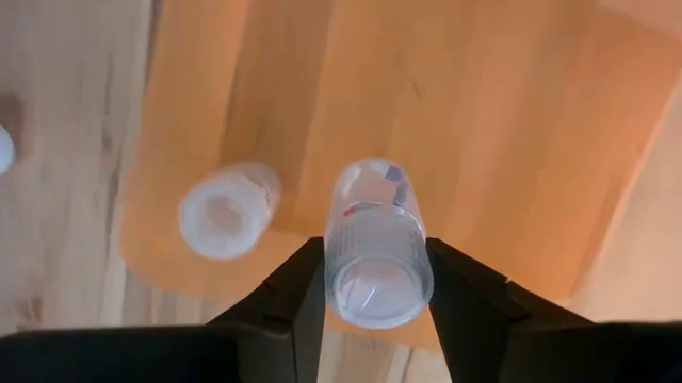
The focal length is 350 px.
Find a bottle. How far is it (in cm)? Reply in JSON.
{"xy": [377, 266], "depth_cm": 9.6}
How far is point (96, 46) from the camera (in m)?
0.17
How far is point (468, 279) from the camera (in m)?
0.07
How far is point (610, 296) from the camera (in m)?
0.22
